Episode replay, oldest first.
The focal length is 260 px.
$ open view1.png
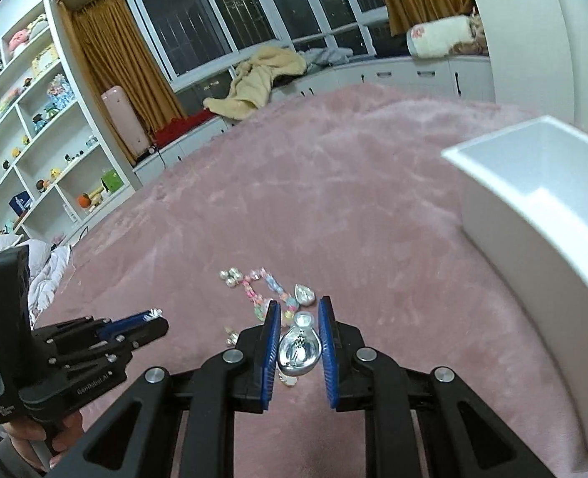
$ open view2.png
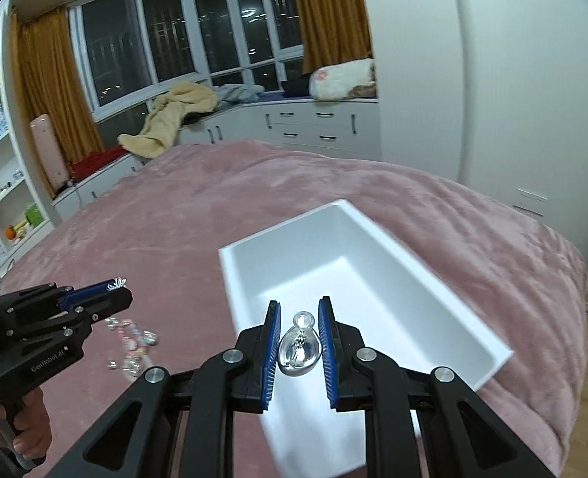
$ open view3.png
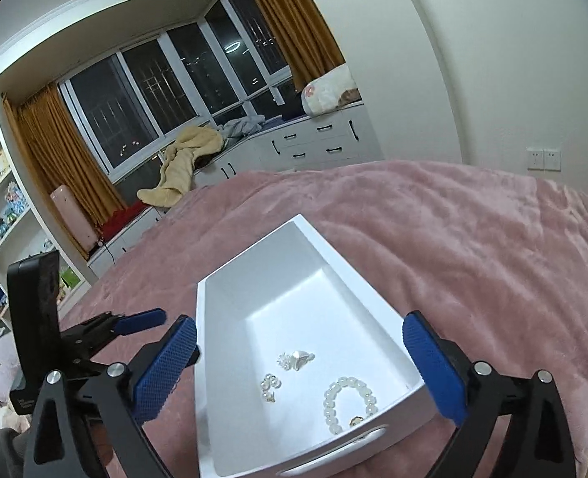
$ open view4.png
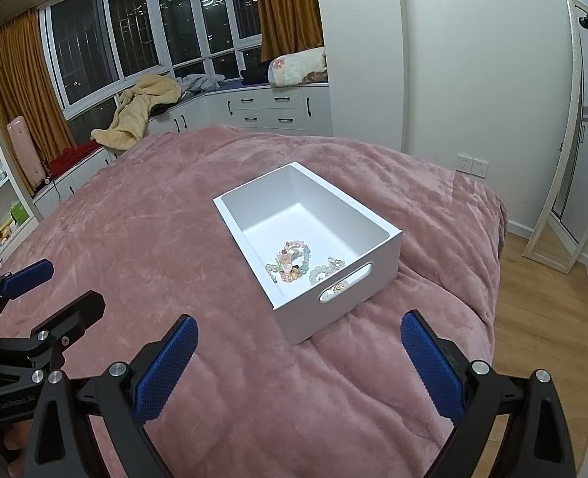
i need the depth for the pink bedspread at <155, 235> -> 55.5cm
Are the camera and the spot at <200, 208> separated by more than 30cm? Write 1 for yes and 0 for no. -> 1
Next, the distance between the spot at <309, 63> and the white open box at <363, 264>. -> 154.6cm
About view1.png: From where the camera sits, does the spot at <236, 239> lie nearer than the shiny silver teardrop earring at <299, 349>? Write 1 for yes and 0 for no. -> 0
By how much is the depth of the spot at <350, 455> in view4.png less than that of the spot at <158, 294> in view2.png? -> 22.2cm
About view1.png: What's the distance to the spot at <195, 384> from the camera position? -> 6.1cm
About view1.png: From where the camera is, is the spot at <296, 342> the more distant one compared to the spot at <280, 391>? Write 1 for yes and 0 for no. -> 0
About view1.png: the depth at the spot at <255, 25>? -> 185.1cm
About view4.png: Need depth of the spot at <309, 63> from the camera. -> 134.4cm
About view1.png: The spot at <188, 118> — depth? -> 158.5cm
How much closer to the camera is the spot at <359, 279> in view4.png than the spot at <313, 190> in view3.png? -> 31.7cm
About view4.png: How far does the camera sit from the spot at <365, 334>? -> 30.6cm
